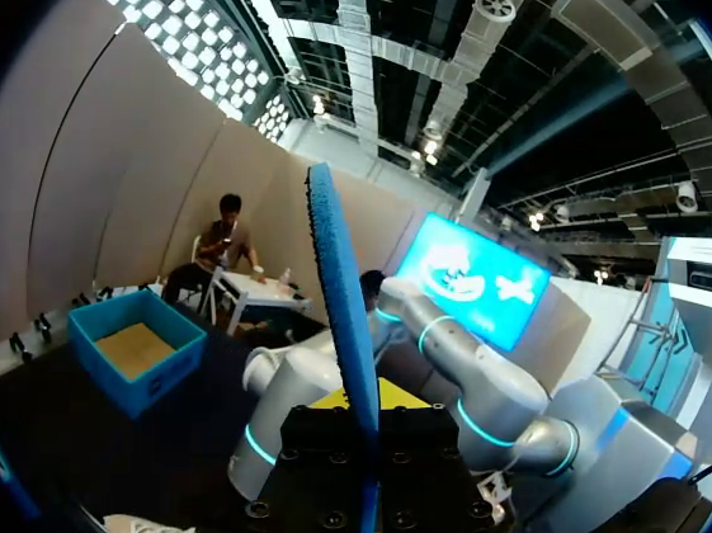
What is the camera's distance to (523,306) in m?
1.583

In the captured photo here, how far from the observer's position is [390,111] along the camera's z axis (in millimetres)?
5949

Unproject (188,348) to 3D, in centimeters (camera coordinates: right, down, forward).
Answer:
(-48.4, 22.7, 63.6)

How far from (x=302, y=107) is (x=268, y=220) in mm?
5848

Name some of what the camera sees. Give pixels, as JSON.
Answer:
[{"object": "insole", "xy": [339, 322]}]

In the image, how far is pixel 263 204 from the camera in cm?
263.2

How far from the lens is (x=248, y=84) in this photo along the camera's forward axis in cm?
474.9

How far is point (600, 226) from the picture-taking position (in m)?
4.505

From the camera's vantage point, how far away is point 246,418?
66.8 centimetres

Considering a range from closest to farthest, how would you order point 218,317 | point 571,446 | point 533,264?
point 571,446
point 533,264
point 218,317

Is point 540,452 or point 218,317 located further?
point 218,317

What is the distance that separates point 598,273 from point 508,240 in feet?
10.473

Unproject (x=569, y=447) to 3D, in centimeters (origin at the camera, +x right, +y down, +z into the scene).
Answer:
(36.7, 31.4, 27.2)

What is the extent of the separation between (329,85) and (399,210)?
5.268m

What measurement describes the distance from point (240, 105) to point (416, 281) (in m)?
5.767

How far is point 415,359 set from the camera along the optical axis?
6.831 ft

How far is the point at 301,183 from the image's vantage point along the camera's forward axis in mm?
2533

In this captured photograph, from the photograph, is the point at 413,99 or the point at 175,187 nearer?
the point at 175,187
